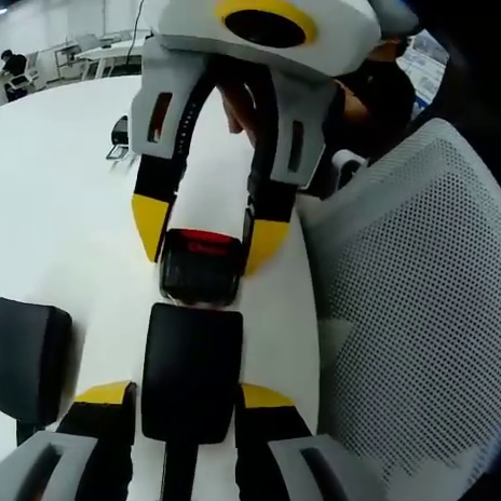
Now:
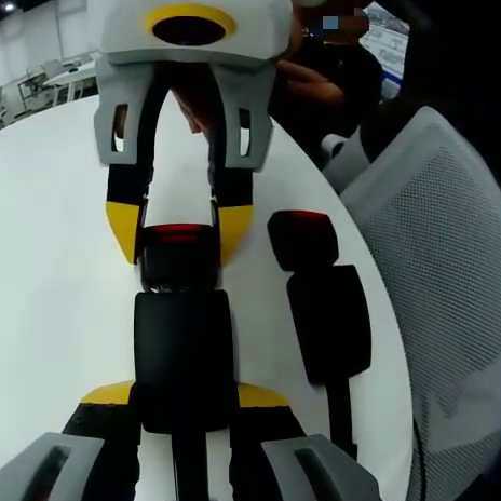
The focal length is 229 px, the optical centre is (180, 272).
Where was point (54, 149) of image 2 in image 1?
[32, 134]
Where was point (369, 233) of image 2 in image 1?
[327, 272]
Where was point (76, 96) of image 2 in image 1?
[105, 73]
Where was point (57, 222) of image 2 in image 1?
[1, 211]
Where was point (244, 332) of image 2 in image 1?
[94, 351]
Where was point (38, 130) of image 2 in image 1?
[33, 110]
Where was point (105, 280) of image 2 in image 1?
[11, 271]
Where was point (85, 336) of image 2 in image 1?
out of view
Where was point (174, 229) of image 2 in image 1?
moved
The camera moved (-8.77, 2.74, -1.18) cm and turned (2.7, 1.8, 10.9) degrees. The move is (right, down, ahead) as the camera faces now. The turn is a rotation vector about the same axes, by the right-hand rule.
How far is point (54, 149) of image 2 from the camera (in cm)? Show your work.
Match in image 1: (32, 134)
Lens distortion: too large to triangulate
Estimated depth ~ 26.7 cm
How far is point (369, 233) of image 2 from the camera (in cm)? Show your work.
Match in image 1: (327, 272)
Lens distortion: too large to triangulate
Estimated depth ~ 18.7 cm
